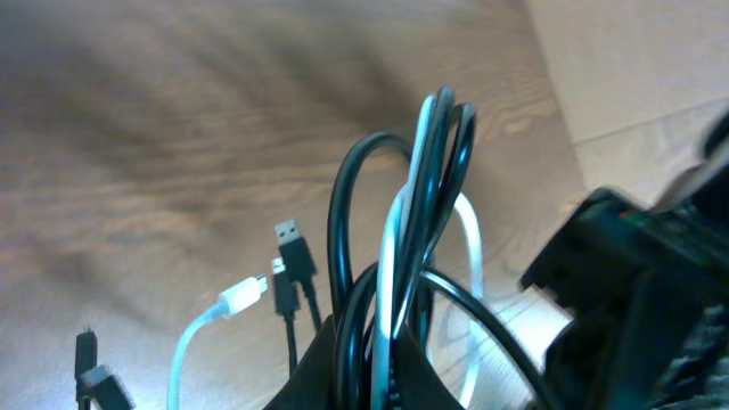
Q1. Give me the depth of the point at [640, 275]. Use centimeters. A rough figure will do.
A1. 12 centimeters

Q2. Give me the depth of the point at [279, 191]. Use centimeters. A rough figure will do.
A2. 34 centimeters

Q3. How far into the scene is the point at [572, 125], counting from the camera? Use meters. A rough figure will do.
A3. 0.81 meters

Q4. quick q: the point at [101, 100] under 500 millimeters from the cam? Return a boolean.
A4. true

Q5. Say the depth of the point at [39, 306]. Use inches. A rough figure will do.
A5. 9 inches

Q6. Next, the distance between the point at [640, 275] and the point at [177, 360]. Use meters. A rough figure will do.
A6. 0.28 meters

